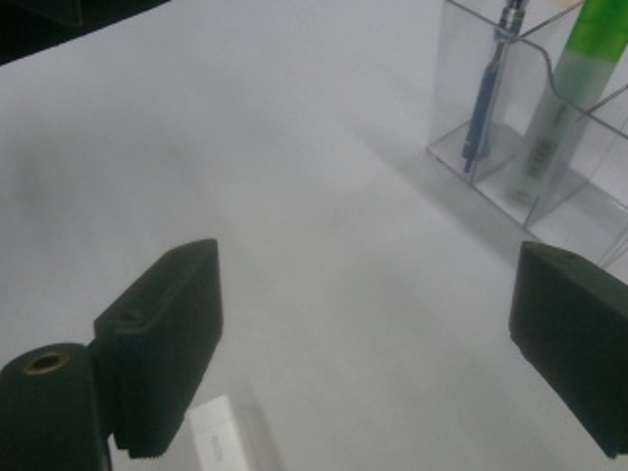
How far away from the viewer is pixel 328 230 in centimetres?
25.4

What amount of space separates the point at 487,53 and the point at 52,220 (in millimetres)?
277

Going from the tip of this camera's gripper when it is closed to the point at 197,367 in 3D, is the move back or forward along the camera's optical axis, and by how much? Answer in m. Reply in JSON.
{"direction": "back", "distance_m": 0.032}

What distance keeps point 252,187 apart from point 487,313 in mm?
161

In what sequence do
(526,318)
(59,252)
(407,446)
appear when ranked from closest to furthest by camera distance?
(526,318)
(407,446)
(59,252)

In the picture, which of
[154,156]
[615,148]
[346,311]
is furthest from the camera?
[154,156]

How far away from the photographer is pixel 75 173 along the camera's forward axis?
1.001 feet

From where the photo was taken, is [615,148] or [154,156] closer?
[615,148]

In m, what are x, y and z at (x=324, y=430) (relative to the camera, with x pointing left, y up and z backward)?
(-0.005, -0.089, -0.193)

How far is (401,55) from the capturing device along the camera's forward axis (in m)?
0.340

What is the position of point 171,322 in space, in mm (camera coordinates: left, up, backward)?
(23, -14, -70)

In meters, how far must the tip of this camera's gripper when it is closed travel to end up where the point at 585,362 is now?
0.055

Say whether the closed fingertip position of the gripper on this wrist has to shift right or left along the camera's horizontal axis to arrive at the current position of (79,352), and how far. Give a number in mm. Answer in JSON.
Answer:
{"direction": "left", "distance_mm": 48}

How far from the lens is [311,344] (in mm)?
217

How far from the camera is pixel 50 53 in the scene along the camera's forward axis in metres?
0.395

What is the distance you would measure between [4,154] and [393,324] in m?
0.311

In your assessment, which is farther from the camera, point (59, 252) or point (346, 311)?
point (59, 252)

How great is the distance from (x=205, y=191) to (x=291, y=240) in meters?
0.073

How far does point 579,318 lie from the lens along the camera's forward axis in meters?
0.074

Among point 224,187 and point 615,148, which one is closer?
point 615,148

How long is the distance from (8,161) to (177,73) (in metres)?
0.143

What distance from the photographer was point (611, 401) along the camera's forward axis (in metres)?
0.068

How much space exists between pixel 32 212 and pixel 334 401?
236 millimetres

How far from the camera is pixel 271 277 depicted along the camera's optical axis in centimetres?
24.1

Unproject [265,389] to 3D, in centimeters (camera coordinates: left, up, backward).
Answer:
(2.3, -7.4, -20.7)

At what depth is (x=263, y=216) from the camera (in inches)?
10.46

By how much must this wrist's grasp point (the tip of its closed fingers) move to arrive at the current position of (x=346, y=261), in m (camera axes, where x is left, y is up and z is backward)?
(-0.006, -0.008, -0.129)
